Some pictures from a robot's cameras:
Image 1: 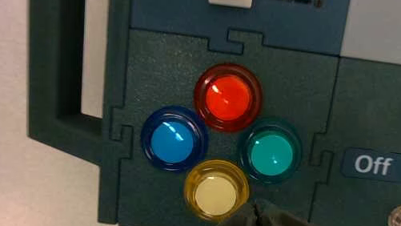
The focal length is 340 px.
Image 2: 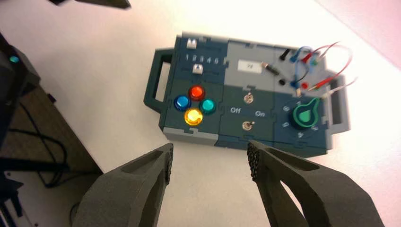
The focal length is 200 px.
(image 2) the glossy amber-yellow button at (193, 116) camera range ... 358 mm
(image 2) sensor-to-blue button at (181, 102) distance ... 365 mm
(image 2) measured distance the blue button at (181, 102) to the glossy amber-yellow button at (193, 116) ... 33 mm
